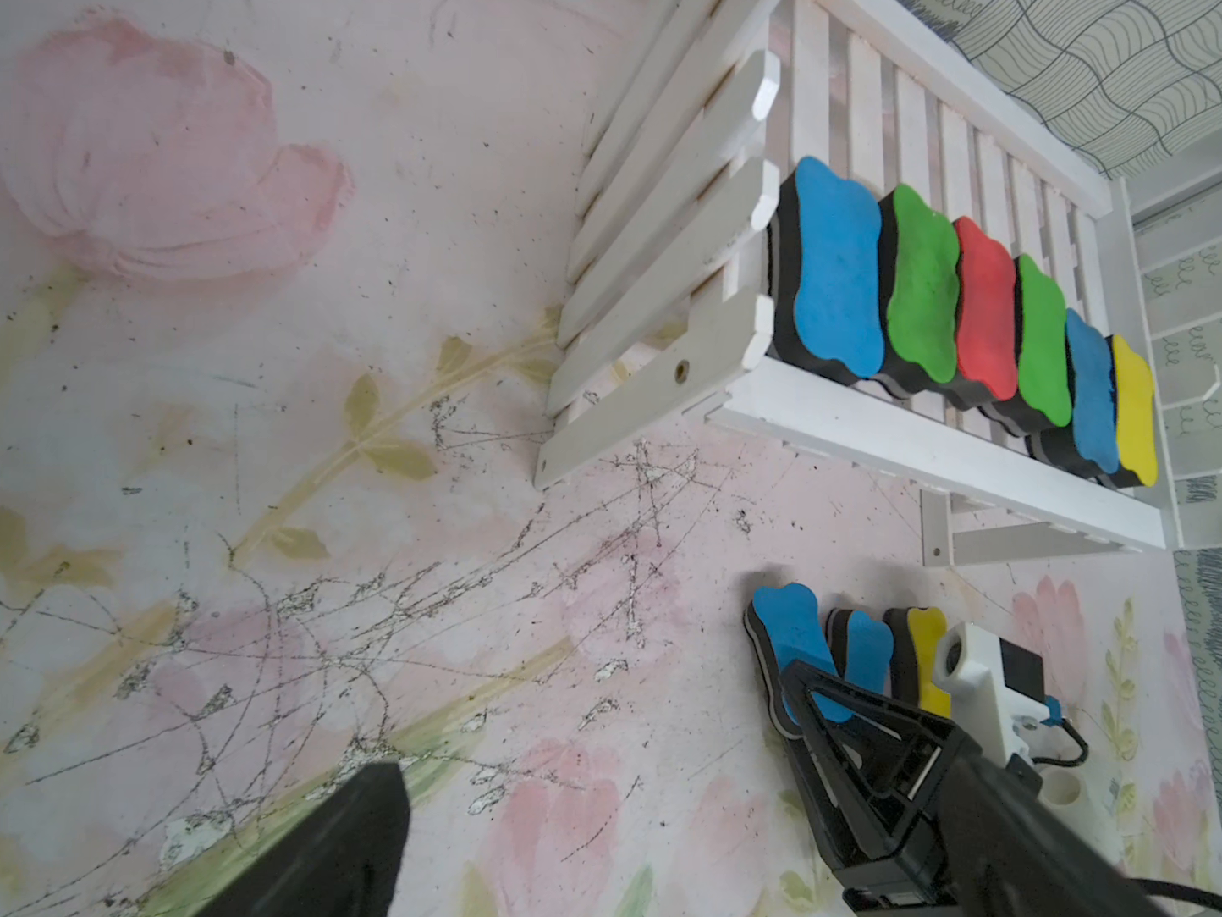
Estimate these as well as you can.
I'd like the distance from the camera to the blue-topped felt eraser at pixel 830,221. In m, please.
About 0.191 m from the camera.
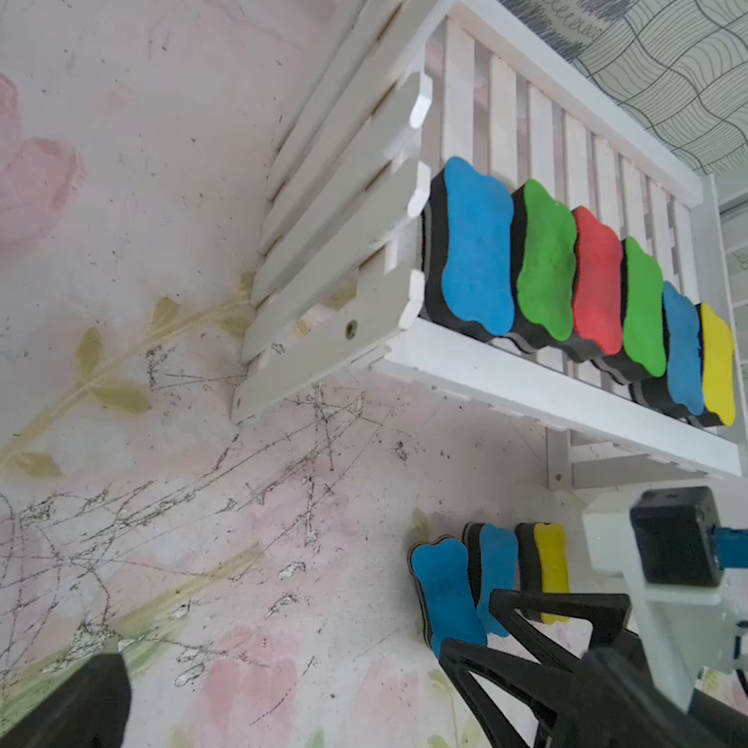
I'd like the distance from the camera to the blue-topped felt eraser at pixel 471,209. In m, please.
About 0.196 m from the camera.
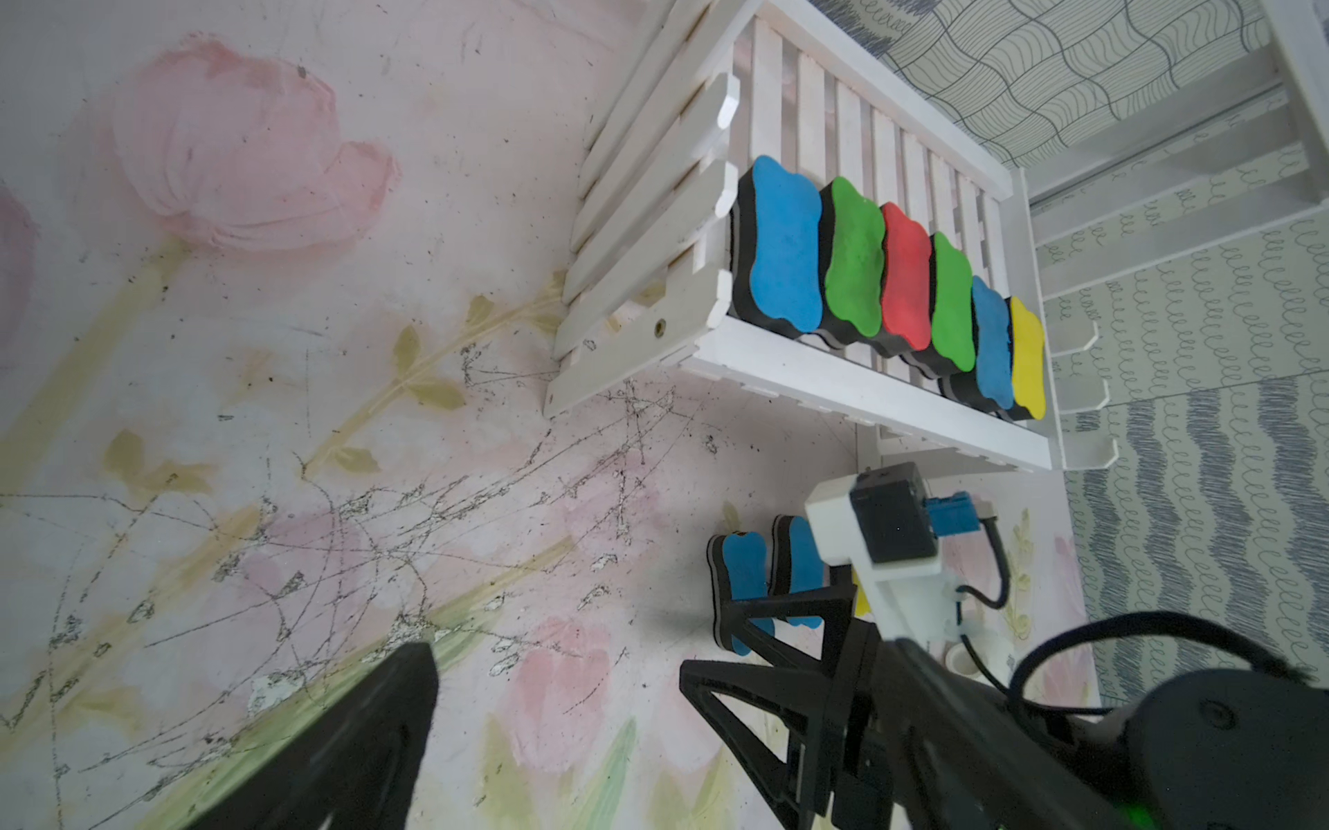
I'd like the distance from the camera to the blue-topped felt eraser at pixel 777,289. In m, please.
About 0.186 m from the camera.
